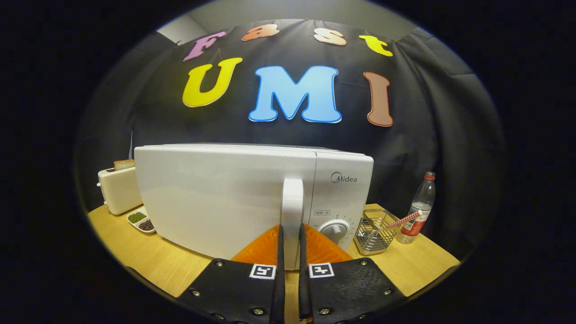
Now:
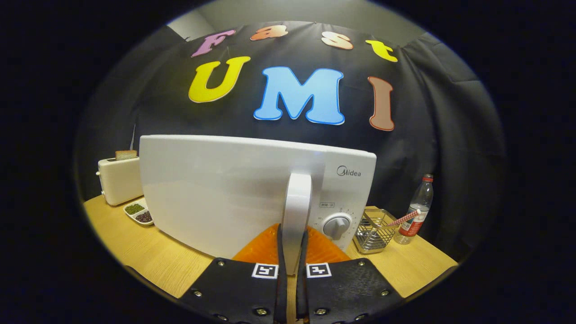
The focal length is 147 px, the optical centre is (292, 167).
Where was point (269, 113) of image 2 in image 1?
[264, 114]
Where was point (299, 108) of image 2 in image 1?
[295, 108]
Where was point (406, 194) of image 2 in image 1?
[408, 191]
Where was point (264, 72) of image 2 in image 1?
[257, 72]
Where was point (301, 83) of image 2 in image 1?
[295, 81]
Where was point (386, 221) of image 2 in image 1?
[388, 221]
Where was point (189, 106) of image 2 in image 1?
[184, 111]
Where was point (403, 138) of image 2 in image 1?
[402, 134]
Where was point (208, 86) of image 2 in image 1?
[201, 90]
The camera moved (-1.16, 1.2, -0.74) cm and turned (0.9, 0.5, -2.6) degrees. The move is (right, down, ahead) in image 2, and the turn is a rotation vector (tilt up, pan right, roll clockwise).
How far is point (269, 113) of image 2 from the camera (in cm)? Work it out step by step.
In image 1: (264, 114)
Lens distortion: too large to triangulate
Depth ≈ 51.9 cm
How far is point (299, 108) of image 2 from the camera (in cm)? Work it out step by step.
In image 1: (295, 108)
Lens distortion: too large to triangulate
Depth ≈ 51.4 cm
